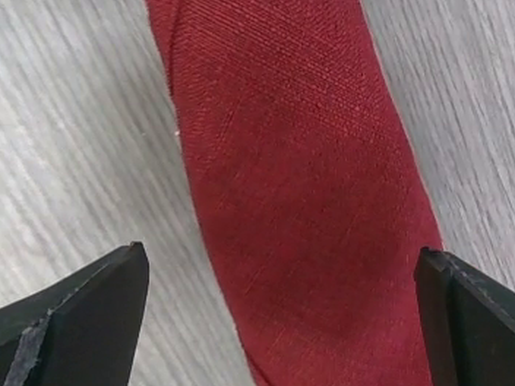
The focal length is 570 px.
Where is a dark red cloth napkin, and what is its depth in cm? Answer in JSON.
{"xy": [312, 203], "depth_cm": 16.1}
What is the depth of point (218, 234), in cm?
16.3
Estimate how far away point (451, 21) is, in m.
0.181
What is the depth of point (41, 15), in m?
0.161
